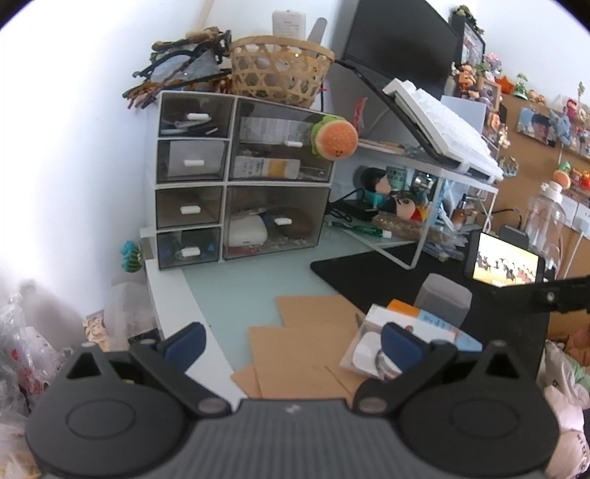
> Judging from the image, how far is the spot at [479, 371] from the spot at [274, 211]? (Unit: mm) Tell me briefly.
296 mm or so.
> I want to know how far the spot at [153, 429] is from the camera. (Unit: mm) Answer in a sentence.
The depth is 45 mm.
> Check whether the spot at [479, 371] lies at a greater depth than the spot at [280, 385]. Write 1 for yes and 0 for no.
0
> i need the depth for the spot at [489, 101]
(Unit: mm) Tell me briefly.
520 mm.
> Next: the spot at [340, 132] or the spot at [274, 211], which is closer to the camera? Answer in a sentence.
The spot at [340, 132] sits closer.
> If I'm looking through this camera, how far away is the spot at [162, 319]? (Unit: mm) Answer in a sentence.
The spot at [162, 319] sits about 213 mm away.
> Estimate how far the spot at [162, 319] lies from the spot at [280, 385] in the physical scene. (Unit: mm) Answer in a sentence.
It comes to 116 mm.
